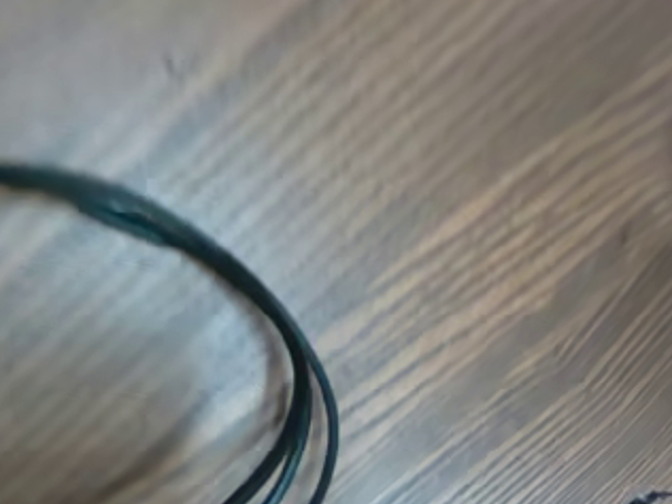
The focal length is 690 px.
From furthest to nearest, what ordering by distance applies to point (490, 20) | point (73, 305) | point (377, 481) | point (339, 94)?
1. point (490, 20)
2. point (339, 94)
3. point (377, 481)
4. point (73, 305)

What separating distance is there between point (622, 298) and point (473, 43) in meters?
0.133

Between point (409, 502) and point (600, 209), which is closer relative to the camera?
point (409, 502)

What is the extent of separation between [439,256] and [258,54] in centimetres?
11.4

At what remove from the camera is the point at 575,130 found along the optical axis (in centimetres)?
32.7

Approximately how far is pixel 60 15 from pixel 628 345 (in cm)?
28.0

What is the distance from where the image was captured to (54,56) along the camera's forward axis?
0.884 ft

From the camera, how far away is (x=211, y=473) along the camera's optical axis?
26.0 cm

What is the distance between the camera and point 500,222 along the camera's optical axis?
12.21 inches

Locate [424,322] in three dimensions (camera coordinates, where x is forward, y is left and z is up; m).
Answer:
(0.293, -0.036, -0.030)

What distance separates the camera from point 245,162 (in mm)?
283

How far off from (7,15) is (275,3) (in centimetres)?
10.8

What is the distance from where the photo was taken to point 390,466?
280 mm

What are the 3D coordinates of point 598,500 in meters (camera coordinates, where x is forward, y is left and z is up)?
(0.302, -0.113, -0.108)

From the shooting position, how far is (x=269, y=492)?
0.265m

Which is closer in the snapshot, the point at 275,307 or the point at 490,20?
the point at 275,307

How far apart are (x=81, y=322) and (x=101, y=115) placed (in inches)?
3.22

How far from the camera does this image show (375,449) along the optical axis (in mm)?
279

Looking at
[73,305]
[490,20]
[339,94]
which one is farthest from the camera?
[490,20]

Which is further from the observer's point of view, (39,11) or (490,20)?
(490,20)

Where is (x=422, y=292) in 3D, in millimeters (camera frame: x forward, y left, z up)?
(295, -36, -17)

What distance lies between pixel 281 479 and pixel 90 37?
0.192 meters

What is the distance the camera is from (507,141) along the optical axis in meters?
0.317
